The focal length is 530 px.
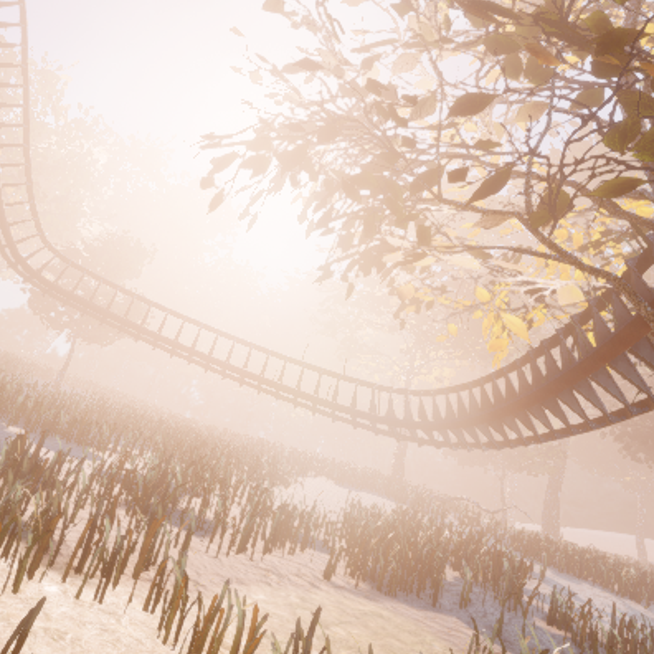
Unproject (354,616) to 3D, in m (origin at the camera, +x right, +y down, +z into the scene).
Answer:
(0.43, 5.61, 11.60)

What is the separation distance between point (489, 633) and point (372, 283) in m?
27.4

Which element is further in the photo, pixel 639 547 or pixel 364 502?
pixel 639 547

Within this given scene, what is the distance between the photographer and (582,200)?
55.6 m

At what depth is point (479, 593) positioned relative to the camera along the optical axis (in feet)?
58.3

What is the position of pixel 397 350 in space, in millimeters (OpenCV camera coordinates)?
(9173, 2617, 75392)

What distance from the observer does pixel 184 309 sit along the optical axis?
6687cm

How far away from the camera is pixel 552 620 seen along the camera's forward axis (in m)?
16.7

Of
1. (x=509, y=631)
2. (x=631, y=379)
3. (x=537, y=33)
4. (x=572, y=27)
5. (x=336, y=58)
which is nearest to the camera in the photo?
(x=572, y=27)

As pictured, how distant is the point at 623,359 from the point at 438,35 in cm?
755

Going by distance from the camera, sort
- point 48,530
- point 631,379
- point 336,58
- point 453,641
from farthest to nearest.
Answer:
point 453,641, point 631,379, point 48,530, point 336,58

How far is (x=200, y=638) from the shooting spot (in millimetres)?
7449

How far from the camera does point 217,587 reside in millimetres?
10580

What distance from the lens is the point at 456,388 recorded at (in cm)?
2005

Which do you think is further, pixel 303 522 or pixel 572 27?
pixel 303 522

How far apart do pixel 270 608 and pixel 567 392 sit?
8.38 meters

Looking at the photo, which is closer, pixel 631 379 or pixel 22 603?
pixel 22 603

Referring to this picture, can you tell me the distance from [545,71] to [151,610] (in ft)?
34.9

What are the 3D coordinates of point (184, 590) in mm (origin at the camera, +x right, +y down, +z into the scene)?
(-2068, 3617, 7896)

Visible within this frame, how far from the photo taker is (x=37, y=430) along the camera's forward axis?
768 inches

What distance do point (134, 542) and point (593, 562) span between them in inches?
1173

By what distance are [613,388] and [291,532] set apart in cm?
897

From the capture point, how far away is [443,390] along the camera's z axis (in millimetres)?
21582
